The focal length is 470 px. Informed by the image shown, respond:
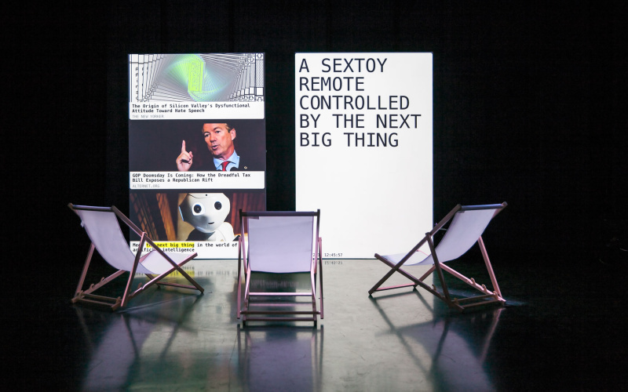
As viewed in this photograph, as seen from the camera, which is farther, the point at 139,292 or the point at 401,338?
the point at 139,292

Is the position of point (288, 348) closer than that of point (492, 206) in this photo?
Yes

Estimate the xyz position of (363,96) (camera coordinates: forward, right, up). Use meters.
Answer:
(5.62, 0.59, 1.19)

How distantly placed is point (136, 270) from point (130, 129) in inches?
102

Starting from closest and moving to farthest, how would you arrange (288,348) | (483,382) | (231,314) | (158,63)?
(483,382)
(288,348)
(231,314)
(158,63)

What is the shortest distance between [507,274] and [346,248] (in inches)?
70.1

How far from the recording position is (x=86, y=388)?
7.05 ft

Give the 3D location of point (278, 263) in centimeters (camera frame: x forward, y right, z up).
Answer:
(336, -25, -48)

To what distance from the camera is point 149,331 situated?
9.70 ft

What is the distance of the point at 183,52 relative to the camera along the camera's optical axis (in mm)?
5648

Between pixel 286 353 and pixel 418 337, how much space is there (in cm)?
83

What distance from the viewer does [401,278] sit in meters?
4.46

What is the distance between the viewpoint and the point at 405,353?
8.48 ft

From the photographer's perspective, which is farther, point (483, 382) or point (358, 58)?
point (358, 58)

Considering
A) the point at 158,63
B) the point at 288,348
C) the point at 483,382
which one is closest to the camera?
the point at 483,382

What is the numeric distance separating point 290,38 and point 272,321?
12.4 ft

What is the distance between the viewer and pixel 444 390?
7.02 feet

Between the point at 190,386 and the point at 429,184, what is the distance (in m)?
4.06

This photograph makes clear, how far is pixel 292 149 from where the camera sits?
573 centimetres

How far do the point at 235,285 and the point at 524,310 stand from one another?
238cm

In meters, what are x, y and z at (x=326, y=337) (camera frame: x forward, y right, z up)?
(2.84, 0.07, -0.85)

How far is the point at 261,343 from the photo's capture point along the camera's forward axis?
2738 mm

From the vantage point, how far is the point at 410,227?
5.57 m
